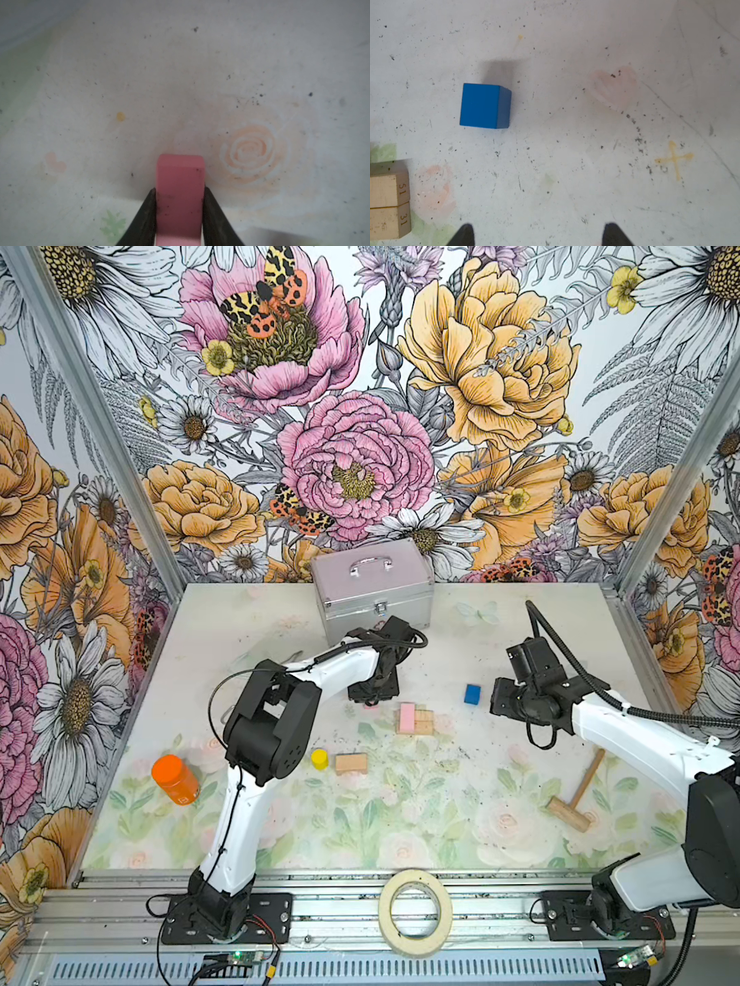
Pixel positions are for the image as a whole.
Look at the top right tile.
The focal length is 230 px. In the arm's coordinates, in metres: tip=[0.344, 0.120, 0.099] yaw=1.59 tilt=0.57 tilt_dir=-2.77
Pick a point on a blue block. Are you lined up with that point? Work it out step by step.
Blue block: pixel (482, 105)
Going straight down, the gripper lands at: (561, 181)
Gap right in the image ≈ -0.054 m
Gap up in the image ≈ 0.055 m
Image right, in the arm's axes = (cos(yaw), sin(yaw)) = (cos(1.59), sin(1.59)) = (-0.019, 1.000)
Image up, in the arm's axes = (-sin(yaw), cos(yaw)) = (-1.000, -0.019)
Move = gap right × image right + gap up × image up = -0.054 × (-0.019, 1.000) + 0.055 × (-1.000, -0.019) = (-0.054, -0.055) m
Goal = tip + move = (0.344, 0.120) + (-0.054, -0.055) = (0.290, 0.065) m
Length of the move = √((-0.054)² + (-0.055)²) = 0.077 m
Lined up (within 0.02 m)? 0.077 ≥ 0.02, so no
